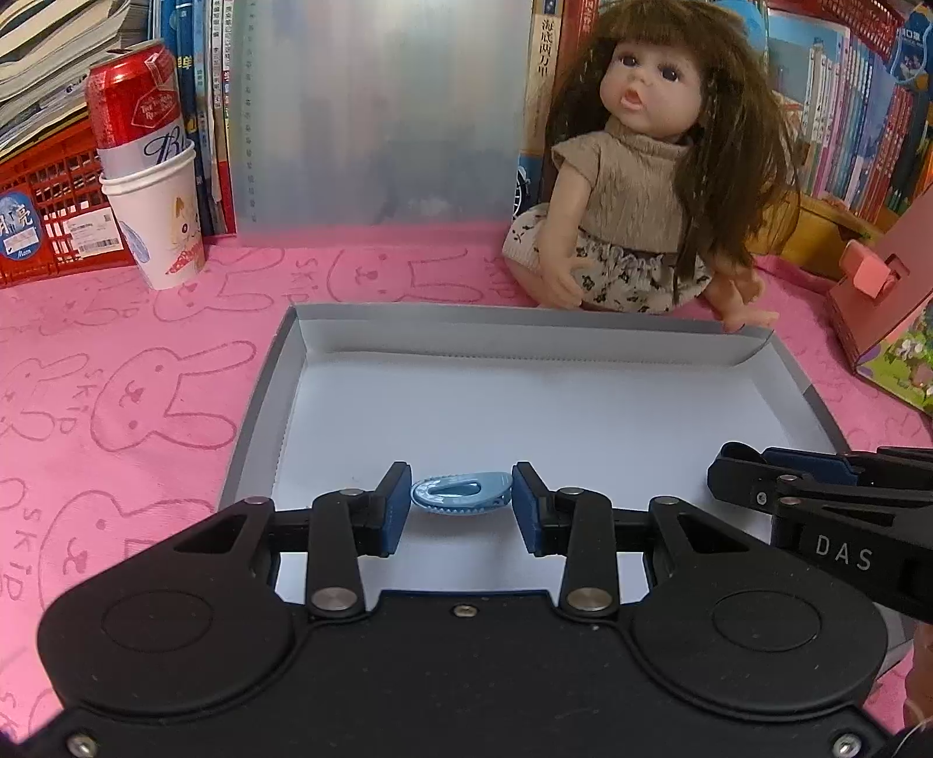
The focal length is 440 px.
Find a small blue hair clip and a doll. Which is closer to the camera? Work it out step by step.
Small blue hair clip: pixel (462, 492), depth: about 15.5 cm
Doll: pixel (642, 191), depth: about 25.1 cm
Depths: 15.5 < 25.1
Closer to the camera: small blue hair clip
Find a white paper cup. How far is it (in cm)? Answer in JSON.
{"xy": [157, 225], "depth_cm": 23.3}
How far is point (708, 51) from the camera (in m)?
0.173
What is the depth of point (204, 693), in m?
0.035
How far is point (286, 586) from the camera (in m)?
0.139
